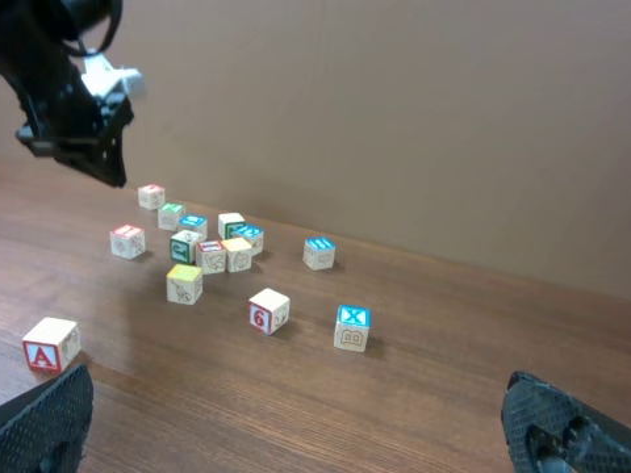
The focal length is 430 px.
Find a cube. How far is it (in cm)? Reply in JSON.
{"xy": [53, 339], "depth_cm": 33.6}
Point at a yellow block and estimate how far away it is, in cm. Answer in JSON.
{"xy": [187, 273], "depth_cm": 44.7}
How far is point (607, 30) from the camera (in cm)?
46.3
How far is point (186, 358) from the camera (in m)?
0.375
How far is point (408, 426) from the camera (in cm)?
33.0
